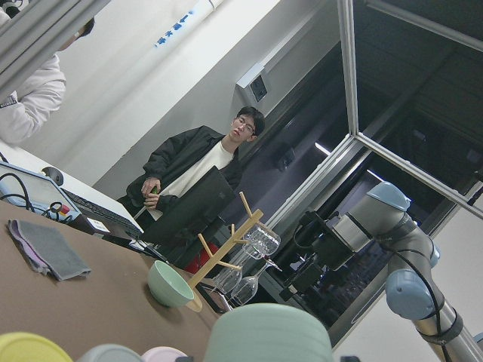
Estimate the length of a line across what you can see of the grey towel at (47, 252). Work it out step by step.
Real size ≈ 12.8 cm
Opposite edges: (21, 221), (69, 277)
Size in pixels = √((69 - 21)² + (277 - 221)²) = 74 px
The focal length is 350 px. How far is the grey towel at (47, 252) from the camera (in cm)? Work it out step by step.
Depth = focal length × real size / size in pixels = 350 × 12.8 / 74 = 60.5 cm
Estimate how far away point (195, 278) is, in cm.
104.4
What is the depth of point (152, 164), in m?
2.038
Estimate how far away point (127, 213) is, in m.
1.772
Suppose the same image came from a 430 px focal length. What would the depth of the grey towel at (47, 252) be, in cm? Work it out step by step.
Depth = focal length × real size / size in pixels = 430 × 12.8 / 74 = 74.4 cm
